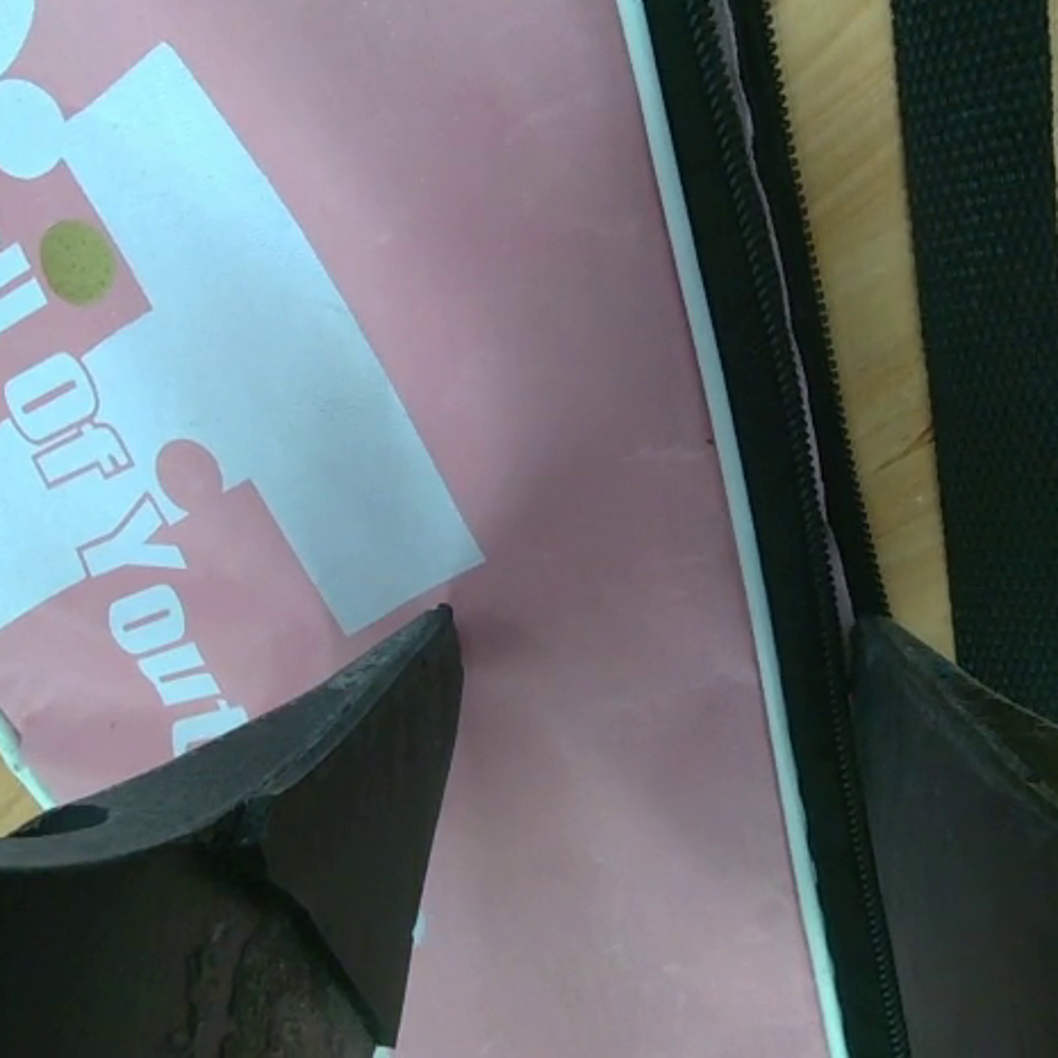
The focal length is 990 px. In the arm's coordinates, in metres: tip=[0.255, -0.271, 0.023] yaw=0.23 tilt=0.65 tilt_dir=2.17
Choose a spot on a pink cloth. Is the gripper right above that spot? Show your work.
Pink cloth: pixel (572, 535)
Where the gripper would land: (660, 631)
Gap right in the picture ≈ -0.013 m
Gap up in the picture ≈ 0.014 m
Picture right, in the arm's axes = (cos(yaw), sin(yaw)) = (cos(0.23), sin(0.23)) = (0.974, 0.228)
Picture up, in the arm's axes = (-sin(yaw), cos(yaw)) = (-0.228, 0.974)
Move = gap right · picture right + gap up · picture up = -0.013 · (0.974, 0.228) + 0.014 · (-0.228, 0.974) = (-0.016, 0.011) m
New position = tip + move = (0.255, -0.271) + (-0.016, 0.011) = (0.239, -0.260) m
Length of the move = √((-0.016)² + 0.011²) = 0.019 m
Lined up (within 0.02 m)? 0.019 < 0.02, so yes
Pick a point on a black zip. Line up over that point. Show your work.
Black zip: pixel (777, 490)
Where the gripper would land: (660, 631)
Gap right in the picture ≈ 0.017 m
Gap up in the picture ≈ 0.024 m
Picture right, in the arm's axes = (cos(yaw), sin(yaw)) = (cos(0.23), sin(0.23)) = (0.974, 0.228)
Picture up, in the arm's axes = (-sin(yaw), cos(yaw)) = (-0.228, 0.974)
Move = gap right · picture right + gap up · picture up = 0.017 · (0.974, 0.228) + 0.024 · (-0.228, 0.974) = (0.011, 0.027) m
New position = tip + move = (0.255, -0.271) + (0.011, 0.027) = (0.266, -0.244) m
Length of the move = √(0.011² + 0.027²) = 0.029 m
Already lined up (within 0.02 m)? 0.029 ≥ 0.02, so no
